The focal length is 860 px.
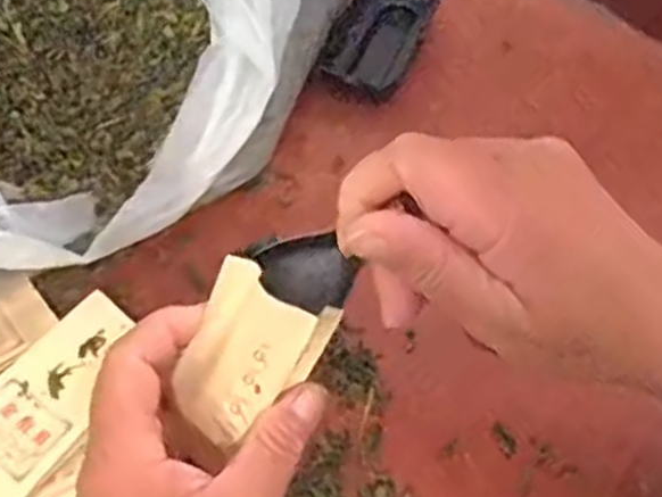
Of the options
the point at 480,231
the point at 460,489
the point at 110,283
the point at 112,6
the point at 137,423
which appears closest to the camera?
the point at 480,231

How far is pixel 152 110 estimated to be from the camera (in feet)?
1.595

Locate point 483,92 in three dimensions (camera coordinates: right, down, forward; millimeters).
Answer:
(96, -98, 535)

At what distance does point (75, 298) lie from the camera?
448 millimetres

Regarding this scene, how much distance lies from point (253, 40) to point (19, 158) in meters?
0.141

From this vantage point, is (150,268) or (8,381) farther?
(150,268)

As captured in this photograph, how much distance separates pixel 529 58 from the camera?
54.5 centimetres

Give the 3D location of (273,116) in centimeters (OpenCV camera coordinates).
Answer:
(-3.1, -7.1, 46.2)

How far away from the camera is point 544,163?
0.853 ft

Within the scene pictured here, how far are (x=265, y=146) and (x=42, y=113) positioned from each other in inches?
5.27

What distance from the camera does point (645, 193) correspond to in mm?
491

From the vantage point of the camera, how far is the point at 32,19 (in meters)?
0.505

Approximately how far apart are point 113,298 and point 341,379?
0.125 m

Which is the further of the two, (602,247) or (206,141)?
(206,141)

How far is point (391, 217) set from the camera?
10.50 inches

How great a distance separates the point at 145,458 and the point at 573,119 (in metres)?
0.337

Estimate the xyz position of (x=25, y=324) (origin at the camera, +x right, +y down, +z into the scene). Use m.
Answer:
(-0.153, 0.038, 0.438)

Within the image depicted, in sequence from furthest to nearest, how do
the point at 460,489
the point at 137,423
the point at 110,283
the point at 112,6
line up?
the point at 112,6
the point at 110,283
the point at 460,489
the point at 137,423

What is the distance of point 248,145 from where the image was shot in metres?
0.454

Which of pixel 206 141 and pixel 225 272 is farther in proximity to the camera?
pixel 206 141

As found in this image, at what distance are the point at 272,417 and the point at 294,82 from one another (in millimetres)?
209

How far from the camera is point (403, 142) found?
268 millimetres

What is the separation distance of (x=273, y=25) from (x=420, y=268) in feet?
0.734
